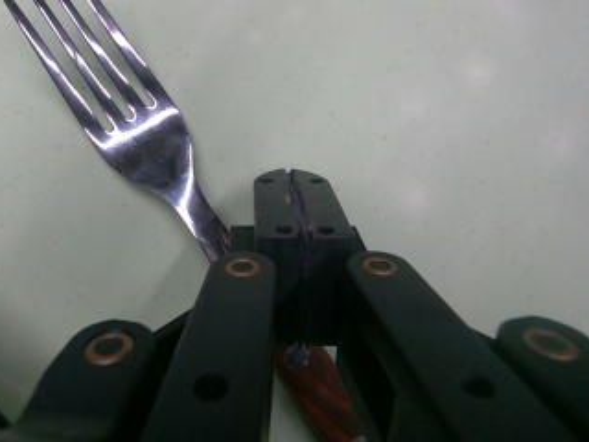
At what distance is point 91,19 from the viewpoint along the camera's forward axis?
0.110m

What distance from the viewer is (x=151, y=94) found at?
0.109 m

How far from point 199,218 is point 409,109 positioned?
0.230ft

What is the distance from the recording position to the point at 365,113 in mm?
120

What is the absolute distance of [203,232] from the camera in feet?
0.350

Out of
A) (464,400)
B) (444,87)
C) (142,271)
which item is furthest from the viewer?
(444,87)

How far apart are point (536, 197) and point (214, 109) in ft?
0.325

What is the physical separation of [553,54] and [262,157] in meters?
0.100

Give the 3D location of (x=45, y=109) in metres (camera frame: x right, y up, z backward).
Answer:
(-0.069, 0.031, -0.104)

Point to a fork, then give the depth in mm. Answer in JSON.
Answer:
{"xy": [150, 139], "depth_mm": 108}

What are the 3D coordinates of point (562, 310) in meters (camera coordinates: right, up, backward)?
(0.077, -0.026, -0.122)

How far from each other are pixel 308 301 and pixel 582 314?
91 millimetres

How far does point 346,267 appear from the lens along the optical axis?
0.077 m

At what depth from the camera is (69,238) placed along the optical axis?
101 millimetres

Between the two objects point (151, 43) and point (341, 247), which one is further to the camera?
point (151, 43)

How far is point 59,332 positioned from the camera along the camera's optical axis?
0.098 m

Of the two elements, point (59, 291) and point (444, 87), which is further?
point (444, 87)

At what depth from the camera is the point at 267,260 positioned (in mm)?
75
